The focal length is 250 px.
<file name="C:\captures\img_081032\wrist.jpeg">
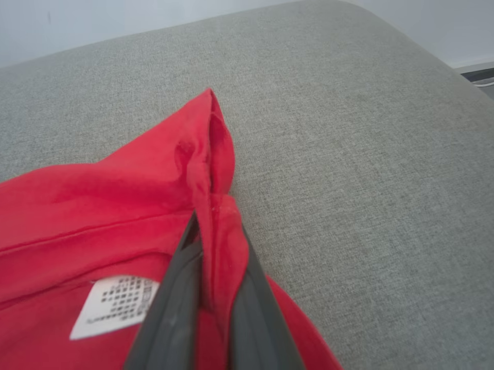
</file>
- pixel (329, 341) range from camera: 11cm.
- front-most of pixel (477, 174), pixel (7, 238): Pixel (7, 238).
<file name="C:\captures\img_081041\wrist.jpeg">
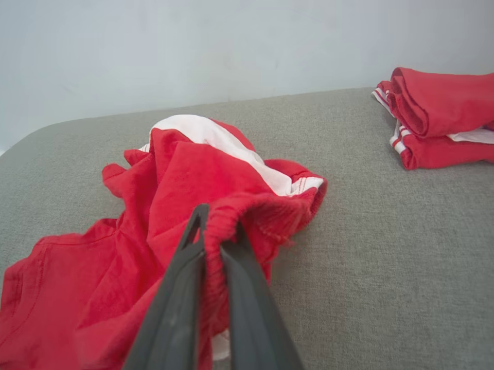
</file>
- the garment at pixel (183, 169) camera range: 21cm.
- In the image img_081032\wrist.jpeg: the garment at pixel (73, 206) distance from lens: 13cm.
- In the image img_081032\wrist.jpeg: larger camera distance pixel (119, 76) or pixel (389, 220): Pixel (119, 76).
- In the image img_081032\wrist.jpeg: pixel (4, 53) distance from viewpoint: 37cm.
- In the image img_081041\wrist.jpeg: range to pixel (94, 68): 57cm.
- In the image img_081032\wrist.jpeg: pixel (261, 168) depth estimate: 16cm.
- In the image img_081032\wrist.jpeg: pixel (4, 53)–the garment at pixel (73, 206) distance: 46cm.
